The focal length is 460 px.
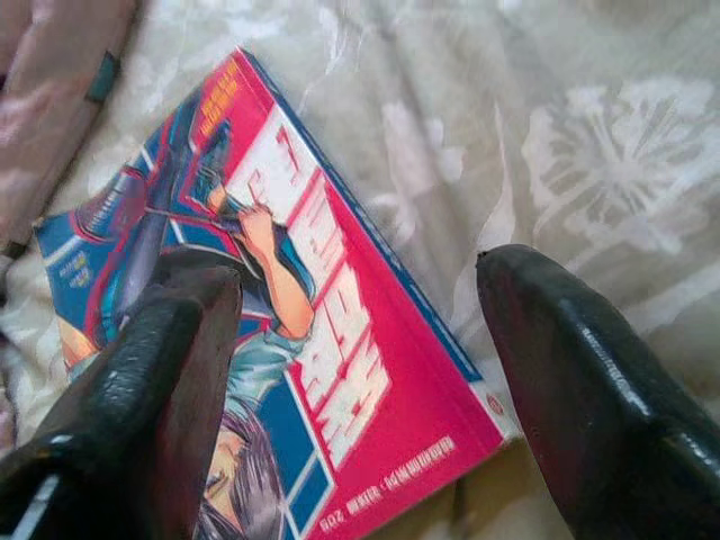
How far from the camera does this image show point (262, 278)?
0.166m

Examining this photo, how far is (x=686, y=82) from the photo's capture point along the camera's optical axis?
0.122 meters

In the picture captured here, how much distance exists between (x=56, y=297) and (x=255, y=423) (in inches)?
5.51

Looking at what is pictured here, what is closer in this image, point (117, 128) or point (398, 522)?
point (398, 522)

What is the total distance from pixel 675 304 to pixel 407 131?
3.91 inches

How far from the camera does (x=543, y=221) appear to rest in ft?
0.427

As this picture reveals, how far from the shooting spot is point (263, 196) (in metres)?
0.179

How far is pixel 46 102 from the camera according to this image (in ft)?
0.848

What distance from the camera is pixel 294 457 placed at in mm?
140

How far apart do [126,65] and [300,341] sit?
23.2 cm

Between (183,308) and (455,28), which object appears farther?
(455,28)

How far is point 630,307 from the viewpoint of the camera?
0.372ft

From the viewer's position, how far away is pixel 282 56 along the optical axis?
20.9 centimetres

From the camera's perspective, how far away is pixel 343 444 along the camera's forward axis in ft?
0.435

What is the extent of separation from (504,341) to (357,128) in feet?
0.364

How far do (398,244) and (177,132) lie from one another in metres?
0.136

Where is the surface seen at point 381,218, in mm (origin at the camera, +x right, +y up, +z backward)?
(9, 16, -156)

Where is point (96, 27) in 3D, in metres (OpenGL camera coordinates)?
(-0.155, 0.142, -0.268)

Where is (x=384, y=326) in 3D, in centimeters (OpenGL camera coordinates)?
(0.9, -1.9, -13.7)

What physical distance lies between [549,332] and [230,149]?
0.539 feet

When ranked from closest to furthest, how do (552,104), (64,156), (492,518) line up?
(492,518), (552,104), (64,156)

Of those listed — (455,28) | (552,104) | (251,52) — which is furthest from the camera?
(251,52)

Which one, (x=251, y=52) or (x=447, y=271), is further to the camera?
(x=251, y=52)
